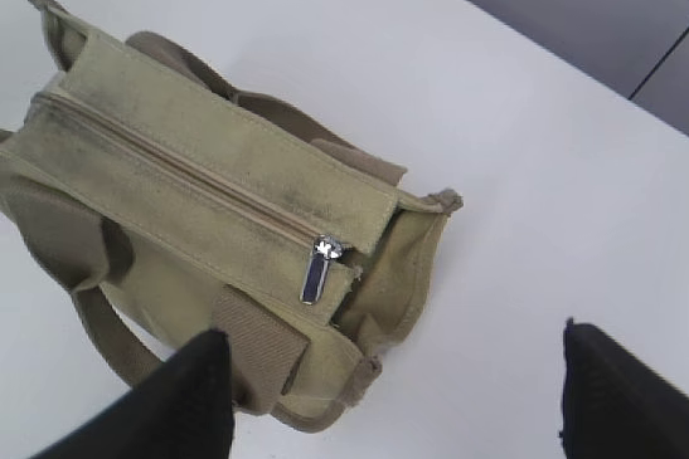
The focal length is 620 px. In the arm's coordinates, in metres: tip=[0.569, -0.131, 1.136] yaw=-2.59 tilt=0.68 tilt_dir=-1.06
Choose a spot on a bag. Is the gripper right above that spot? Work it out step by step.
Bag: at (164, 210)
Where the gripper would land: (374, 403)
Offset right in the picture ≈ -0.109 m
Offset up in the picture ≈ 0.094 m
Picture right, in the arm's axes = (cos(yaw), sin(yaw)) = (cos(-2.59), sin(-2.59)) = (-0.852, -0.524)
Picture up, in the arm's axes = (-sin(yaw), cos(yaw)) = (0.524, -0.852)
Move = offset right × picture right + offset up × picture up = -0.109 × (-0.852, -0.524) + 0.094 × (0.524, -0.852) = (0.142, -0.023) m
Goal = tip + move = (0.569, -0.131) + (0.142, -0.023) = (0.711, -0.154) m
Distance to move = √(0.142² + (-0.023)²) = 0.144 m
Lined up (within 0.02 m)? 0.144 ≥ 0.02, so no
